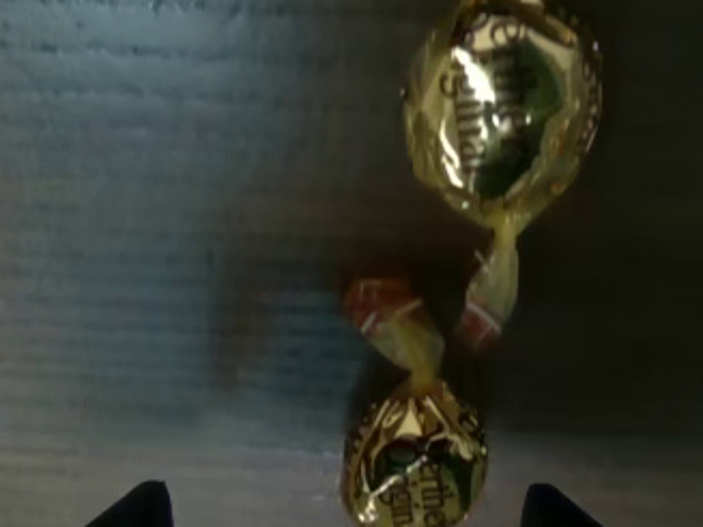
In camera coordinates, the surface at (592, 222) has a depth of 10 centimetres.
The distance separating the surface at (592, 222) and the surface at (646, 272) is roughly 1 centimetre.
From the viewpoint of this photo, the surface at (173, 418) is 11 centimetres away.
